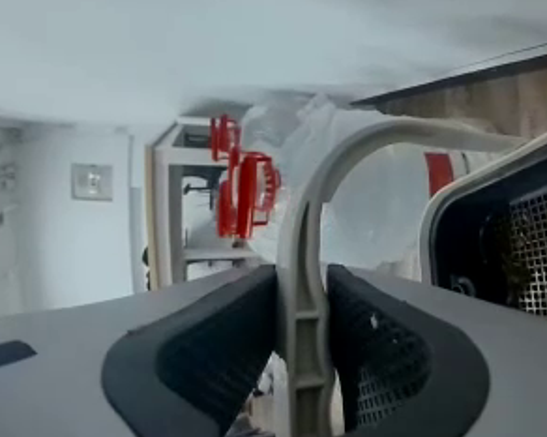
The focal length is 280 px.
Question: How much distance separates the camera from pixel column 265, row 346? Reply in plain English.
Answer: Pixel column 265, row 346 sits about 4.5in away.

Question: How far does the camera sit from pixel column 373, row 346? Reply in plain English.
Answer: Around 3.5in.

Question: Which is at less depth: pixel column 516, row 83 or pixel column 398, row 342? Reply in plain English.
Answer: Pixel column 398, row 342, I think.

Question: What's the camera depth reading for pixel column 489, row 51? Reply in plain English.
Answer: Around 12.1in.

